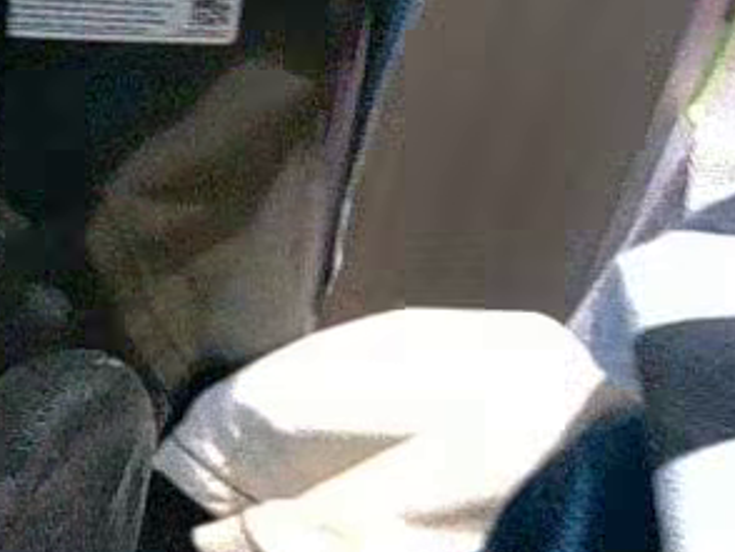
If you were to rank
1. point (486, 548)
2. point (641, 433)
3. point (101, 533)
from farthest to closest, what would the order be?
point (486, 548) > point (641, 433) > point (101, 533)

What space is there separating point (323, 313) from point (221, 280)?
4.1 centimetres

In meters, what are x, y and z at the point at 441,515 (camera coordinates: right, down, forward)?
(0.017, 0.057, 0.234)

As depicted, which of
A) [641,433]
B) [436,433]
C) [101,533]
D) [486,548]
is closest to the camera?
[101,533]

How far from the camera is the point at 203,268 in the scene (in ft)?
1.020

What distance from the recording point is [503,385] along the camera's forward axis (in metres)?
0.306

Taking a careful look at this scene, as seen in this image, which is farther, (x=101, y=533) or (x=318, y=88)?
(x=318, y=88)

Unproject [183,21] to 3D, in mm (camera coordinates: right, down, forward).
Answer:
(-45, -62, 254)

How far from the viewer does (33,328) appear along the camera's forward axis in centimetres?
28.9

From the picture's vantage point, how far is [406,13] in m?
0.284

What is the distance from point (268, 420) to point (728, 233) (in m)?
0.162

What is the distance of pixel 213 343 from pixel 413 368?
0.065 m

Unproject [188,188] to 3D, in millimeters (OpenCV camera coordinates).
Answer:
(-50, -24, 289)

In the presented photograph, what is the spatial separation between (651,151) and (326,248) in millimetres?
312

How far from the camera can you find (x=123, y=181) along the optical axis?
0.277 metres

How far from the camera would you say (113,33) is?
9.82 inches

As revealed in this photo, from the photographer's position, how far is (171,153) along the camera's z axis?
27.9 centimetres

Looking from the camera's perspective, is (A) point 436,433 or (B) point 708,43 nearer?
(A) point 436,433

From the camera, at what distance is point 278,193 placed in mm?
303

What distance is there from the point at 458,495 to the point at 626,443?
0.068m

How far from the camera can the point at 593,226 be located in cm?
62.6

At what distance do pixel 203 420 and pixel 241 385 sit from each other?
1.6 cm

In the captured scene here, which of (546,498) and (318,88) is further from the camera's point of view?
(318,88)
